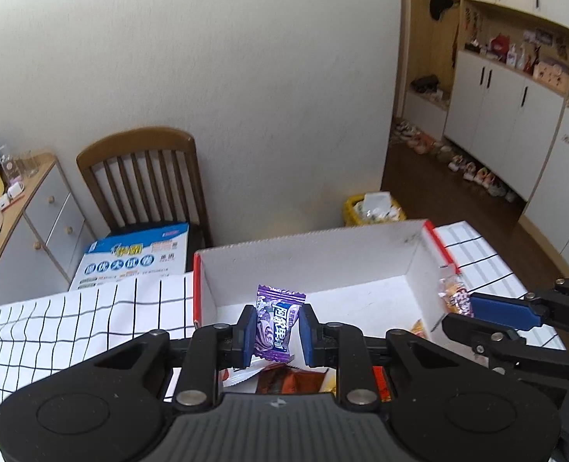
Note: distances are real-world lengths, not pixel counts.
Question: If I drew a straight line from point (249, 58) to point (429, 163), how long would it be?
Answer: 1885 mm

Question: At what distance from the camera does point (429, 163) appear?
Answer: 2156 mm

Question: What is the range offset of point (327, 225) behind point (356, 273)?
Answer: 1004 mm

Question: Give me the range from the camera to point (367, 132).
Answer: 1095 mm

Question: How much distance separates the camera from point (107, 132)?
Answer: 798 mm

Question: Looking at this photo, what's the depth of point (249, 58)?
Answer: 796 mm

